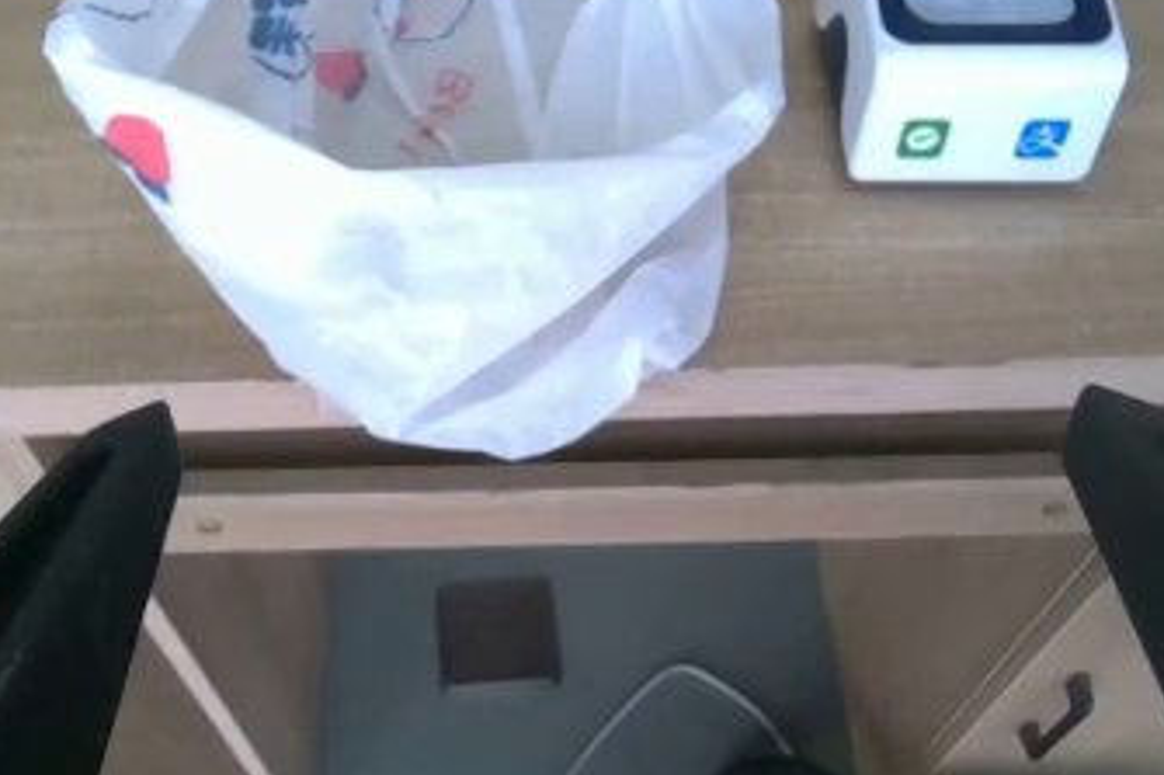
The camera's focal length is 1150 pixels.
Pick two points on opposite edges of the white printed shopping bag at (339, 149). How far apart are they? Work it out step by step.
Actual size ~ 22.3 cm
Edge pixels: (109, 149), (752, 149)
Size in pixels = 752 - 109 = 643 px
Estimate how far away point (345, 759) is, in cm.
106.9
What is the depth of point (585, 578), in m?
1.154
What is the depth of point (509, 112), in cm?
48.0
